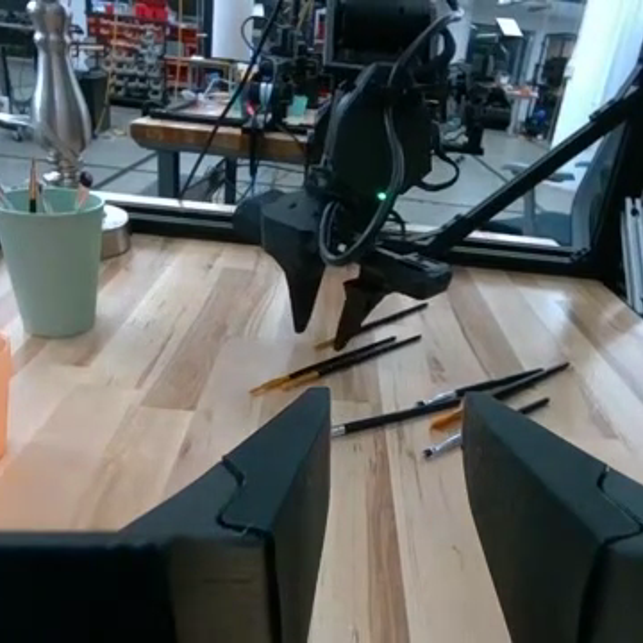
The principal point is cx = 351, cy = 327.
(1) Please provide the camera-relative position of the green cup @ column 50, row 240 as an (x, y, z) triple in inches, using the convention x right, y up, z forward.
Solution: (-8.9, 2.6, 17.1)
